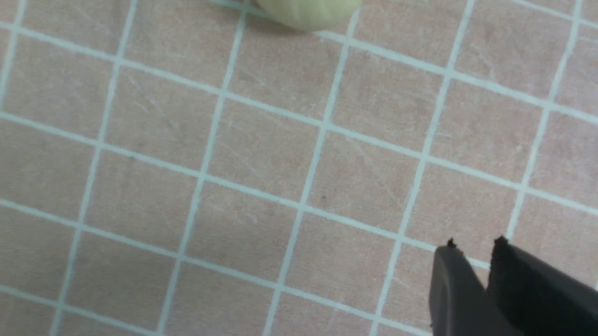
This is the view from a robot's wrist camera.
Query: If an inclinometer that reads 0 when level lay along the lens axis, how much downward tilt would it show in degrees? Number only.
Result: 88
